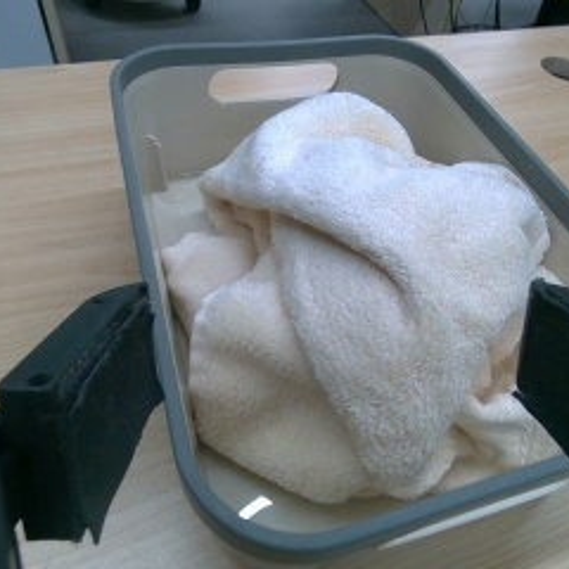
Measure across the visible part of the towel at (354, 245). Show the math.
Real size: about 18.8 cm
Endpoints: (345, 92), (371, 494)
Apparent size = sqrt((371 - 345)^2 + (494 - 92)^2) = 403 px
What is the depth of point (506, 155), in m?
0.266
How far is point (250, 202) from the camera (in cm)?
22.1
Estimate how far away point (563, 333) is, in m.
0.086
